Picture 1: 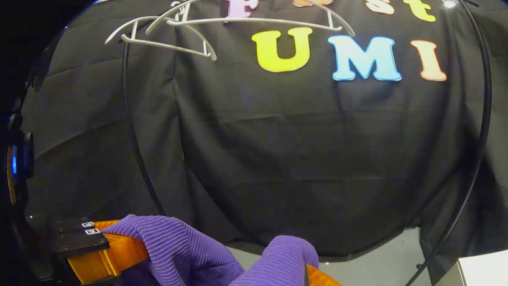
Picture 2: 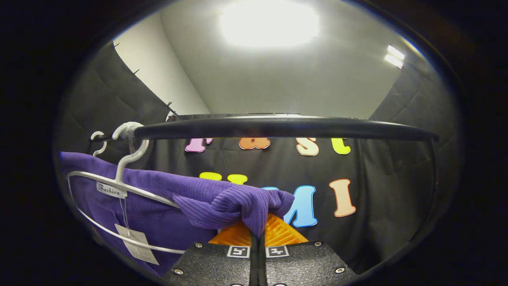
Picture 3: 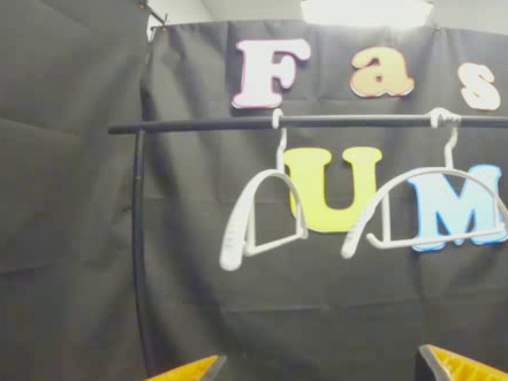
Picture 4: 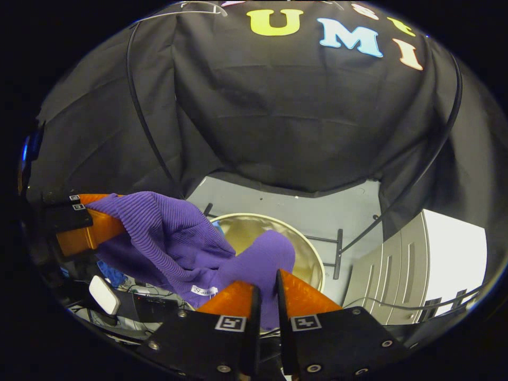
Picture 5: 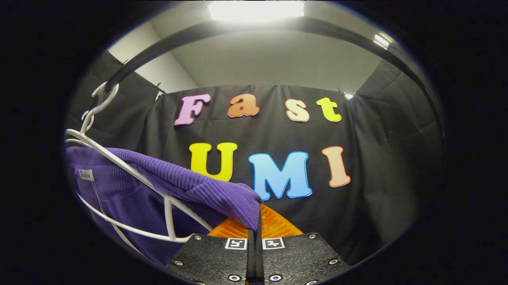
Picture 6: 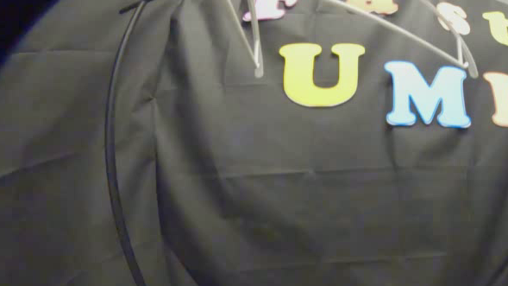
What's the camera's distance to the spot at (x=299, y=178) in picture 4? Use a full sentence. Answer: The spot at (x=299, y=178) in picture 4 sits 43.1 in from the camera.
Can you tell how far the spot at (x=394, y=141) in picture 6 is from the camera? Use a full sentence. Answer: In camera coordinates, the spot at (x=394, y=141) in picture 6 has a depth of 30.1 in.
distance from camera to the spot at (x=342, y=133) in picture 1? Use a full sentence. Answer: The estimated depth of the spot at (x=342, y=133) in picture 1 from the camera is 33.7 in.
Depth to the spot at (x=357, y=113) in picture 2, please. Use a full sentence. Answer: The spot at (x=357, y=113) in picture 2 sits 88.1 in from the camera.
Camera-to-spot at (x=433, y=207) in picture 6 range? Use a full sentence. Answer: The z-distance from the camera to the spot at (x=433, y=207) in picture 6 is 28.0 in.
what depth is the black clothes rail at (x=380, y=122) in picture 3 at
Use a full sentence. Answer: The range from the camera to the black clothes rail at (x=380, y=122) in picture 3 is 19.5 in.
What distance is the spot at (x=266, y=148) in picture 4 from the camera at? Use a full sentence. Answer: Along the camera's viewing axis, the spot at (x=266, y=148) in picture 4 is 38.3 in out.
